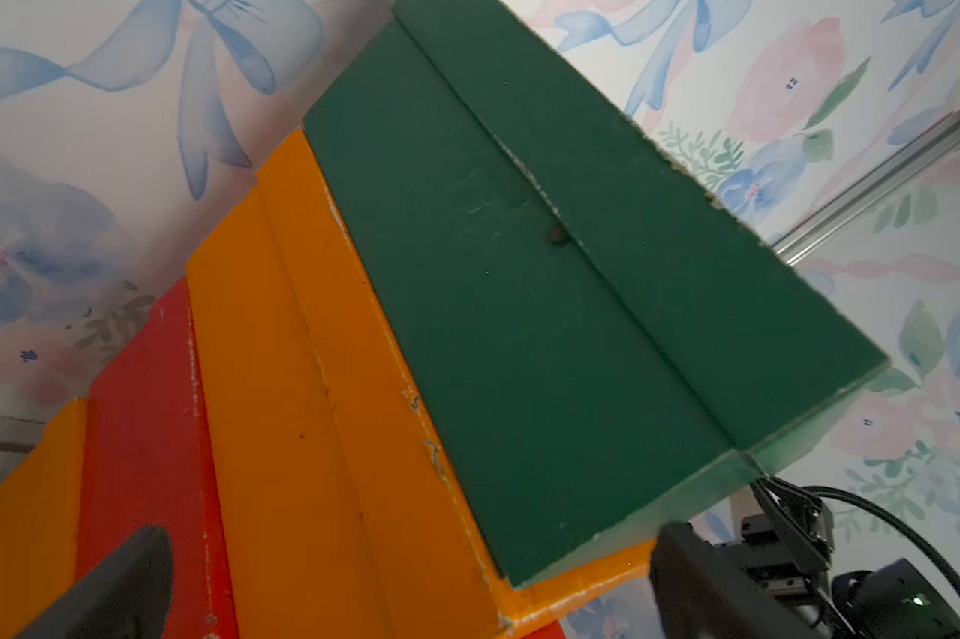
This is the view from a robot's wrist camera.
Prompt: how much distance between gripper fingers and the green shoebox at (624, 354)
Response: 8.8 centimetres.

